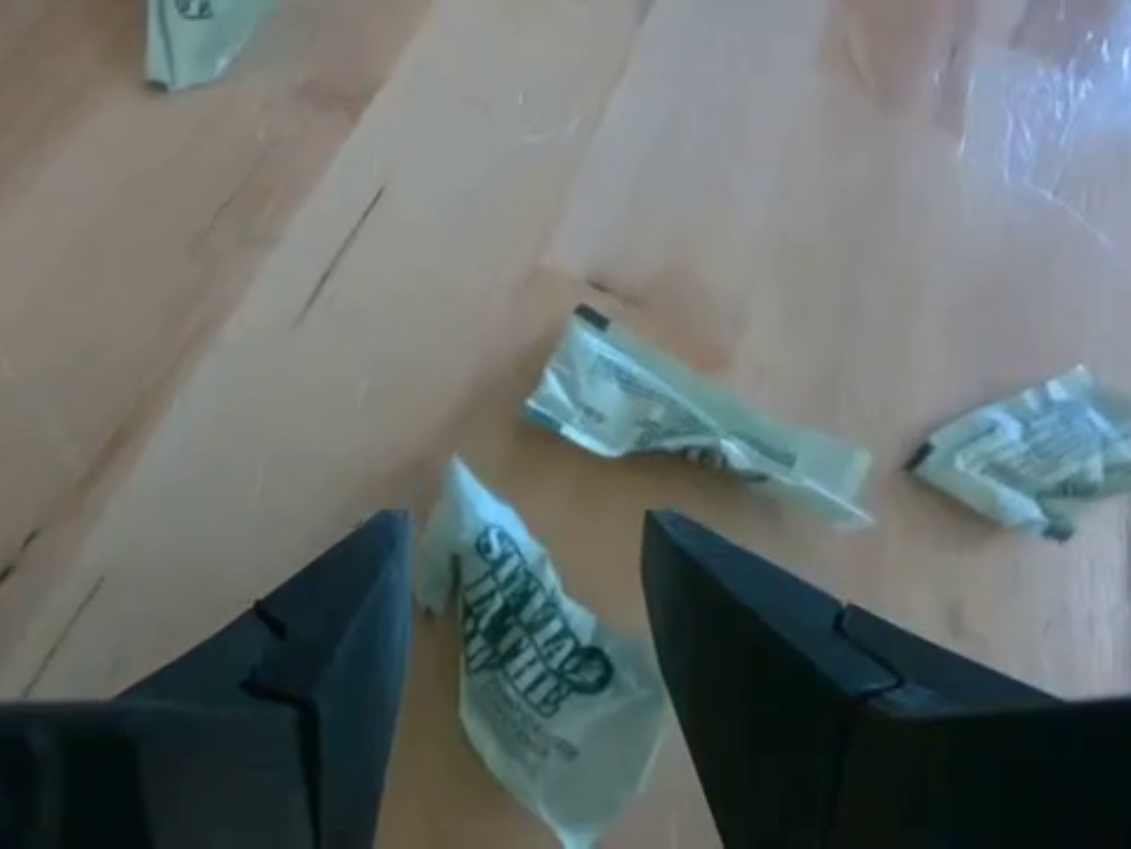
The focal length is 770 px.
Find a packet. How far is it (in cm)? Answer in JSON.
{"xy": [561, 685], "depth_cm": 11.4}
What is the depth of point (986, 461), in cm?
15.0
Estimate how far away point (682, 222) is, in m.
0.166
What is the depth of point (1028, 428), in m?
0.156
